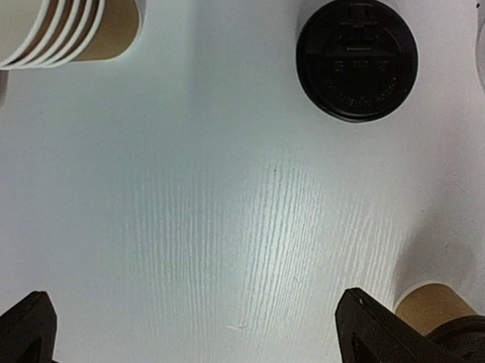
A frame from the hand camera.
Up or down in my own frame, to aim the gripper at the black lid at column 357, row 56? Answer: up
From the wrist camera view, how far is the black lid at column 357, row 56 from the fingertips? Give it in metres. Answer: 0.192 m
